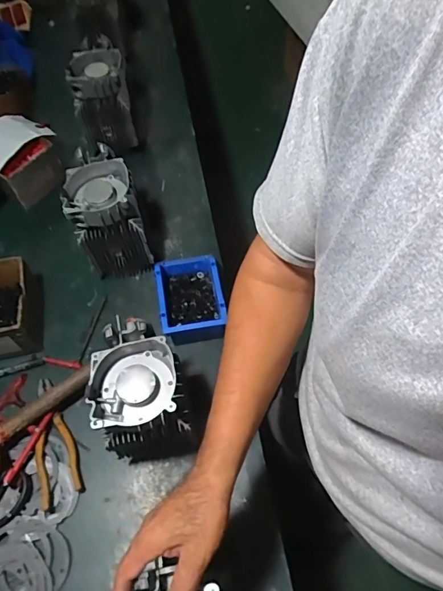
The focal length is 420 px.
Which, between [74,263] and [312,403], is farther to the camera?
[74,263]

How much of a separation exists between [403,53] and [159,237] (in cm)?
76.4

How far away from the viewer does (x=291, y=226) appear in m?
0.346

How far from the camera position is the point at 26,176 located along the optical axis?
932 millimetres

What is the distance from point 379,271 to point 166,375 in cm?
40.6

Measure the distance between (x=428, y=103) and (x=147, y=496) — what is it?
653 millimetres

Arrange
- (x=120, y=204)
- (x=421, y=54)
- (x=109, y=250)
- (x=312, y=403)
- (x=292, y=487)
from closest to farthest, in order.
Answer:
1. (x=421, y=54)
2. (x=312, y=403)
3. (x=120, y=204)
4. (x=109, y=250)
5. (x=292, y=487)

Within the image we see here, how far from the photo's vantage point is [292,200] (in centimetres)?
32.9

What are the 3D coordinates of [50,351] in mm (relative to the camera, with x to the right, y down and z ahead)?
(-332, 109, 815)

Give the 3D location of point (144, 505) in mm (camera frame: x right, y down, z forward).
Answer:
(-119, 327, 652)

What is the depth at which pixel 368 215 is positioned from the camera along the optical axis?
0.754ft

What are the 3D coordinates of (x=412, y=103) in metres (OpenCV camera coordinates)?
(0.089, -0.089, 0.195)

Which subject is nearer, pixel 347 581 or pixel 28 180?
pixel 28 180

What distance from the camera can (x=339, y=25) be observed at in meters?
0.226

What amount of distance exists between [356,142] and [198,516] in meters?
0.359

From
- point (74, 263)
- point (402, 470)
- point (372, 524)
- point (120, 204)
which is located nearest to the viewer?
point (402, 470)

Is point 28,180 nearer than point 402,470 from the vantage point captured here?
No

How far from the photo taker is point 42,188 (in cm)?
97.0

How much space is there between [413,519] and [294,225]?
23.4cm

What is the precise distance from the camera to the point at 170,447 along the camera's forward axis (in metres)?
0.700

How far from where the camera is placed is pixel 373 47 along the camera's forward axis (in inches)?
7.76

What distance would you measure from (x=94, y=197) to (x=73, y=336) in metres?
0.271

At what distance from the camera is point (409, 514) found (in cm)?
30.1
